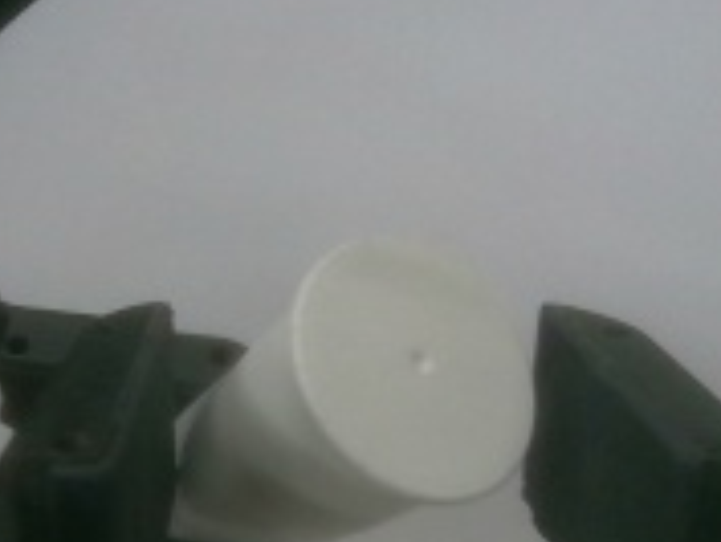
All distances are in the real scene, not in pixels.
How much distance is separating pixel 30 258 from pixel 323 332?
0.843ft

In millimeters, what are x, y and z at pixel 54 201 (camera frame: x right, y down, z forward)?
(-114, -26, 321)

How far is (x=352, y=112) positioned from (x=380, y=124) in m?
0.014

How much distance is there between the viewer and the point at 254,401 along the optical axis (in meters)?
0.085

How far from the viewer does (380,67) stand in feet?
1.000

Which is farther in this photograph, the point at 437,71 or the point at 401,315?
the point at 437,71

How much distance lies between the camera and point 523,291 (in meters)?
0.221

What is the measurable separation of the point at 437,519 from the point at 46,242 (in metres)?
0.184

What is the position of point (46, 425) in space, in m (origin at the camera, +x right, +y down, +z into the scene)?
(-0.027, 0.013, 0.073)

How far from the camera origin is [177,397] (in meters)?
0.097

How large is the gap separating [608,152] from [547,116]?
25 millimetres

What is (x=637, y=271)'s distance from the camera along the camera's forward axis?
8.43 inches

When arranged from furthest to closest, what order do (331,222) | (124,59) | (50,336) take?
(124,59) > (331,222) > (50,336)

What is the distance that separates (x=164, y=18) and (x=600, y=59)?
20.1 cm

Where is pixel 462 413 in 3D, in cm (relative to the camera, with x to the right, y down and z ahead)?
(0.8, 1.2, 7.4)

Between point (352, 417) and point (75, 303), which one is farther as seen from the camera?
point (75, 303)

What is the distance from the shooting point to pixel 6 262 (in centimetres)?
30.7

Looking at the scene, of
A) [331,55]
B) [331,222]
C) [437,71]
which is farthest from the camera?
[331,55]

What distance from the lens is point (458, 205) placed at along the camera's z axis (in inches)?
9.79

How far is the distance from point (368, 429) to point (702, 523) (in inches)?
1.09

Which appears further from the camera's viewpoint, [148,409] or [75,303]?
[75,303]

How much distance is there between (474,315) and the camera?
0.079m

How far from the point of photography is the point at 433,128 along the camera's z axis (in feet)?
0.899
